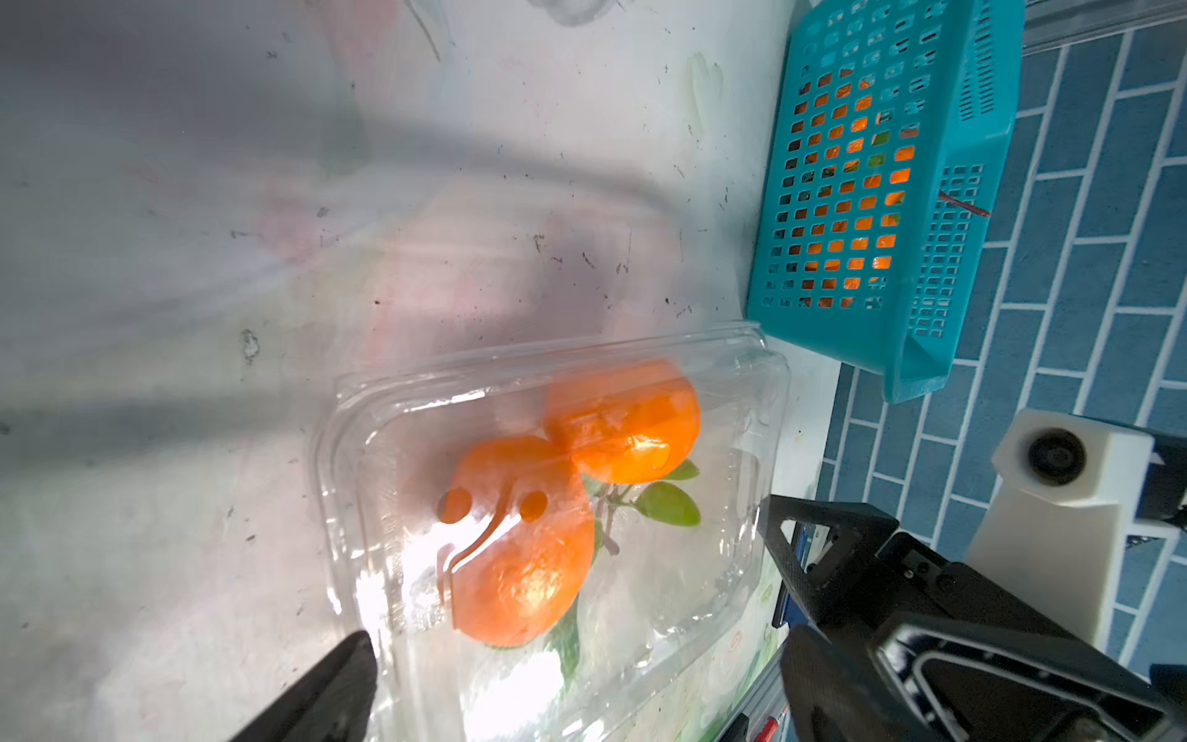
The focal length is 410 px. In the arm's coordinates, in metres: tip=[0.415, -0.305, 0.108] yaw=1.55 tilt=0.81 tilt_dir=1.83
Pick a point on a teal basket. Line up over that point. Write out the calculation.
Teal basket: at (900, 78)
Where the gripper would land: (414, 494)
Gap right in the image ≈ 0.252 m
Gap up in the image ≈ 0.170 m
Image right, in the arm's axes = (cos(yaw), sin(yaw)) = (cos(1.55), sin(1.55)) = (0.021, 1.000)
Image up, in the arm's axes = (-sin(yaw), cos(yaw)) = (-1.000, 0.021)
Move = gap right × image right + gap up × image up = 0.252 × (0.021, 1.000) + 0.170 × (-1.000, 0.021) = (-0.165, 0.256) m
New position = tip + move = (0.415, -0.305) + (-0.165, 0.256) = (0.250, -0.049) m
Distance to move = √((-0.165)² + 0.256²) = 0.305 m
Lined up before moving (within 0.02 m)? 0.305 ≥ 0.02, so no
